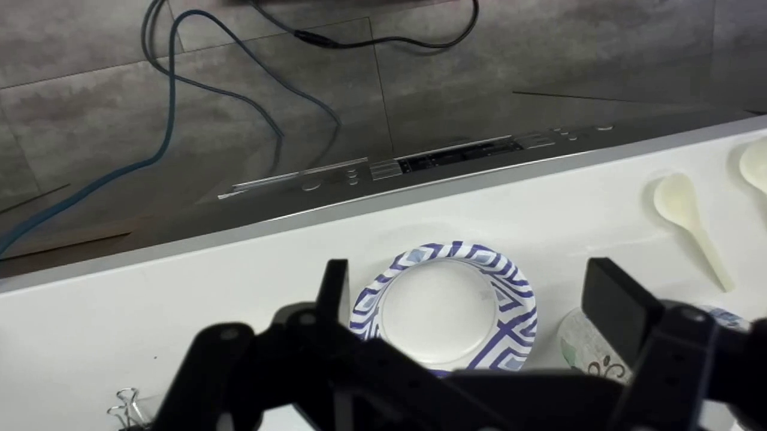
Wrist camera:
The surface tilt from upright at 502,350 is 32 deg.
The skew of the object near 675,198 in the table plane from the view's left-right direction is 48 deg.
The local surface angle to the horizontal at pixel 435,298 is 1 deg.
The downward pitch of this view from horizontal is 73 deg.
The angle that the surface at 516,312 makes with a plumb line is 27 deg.
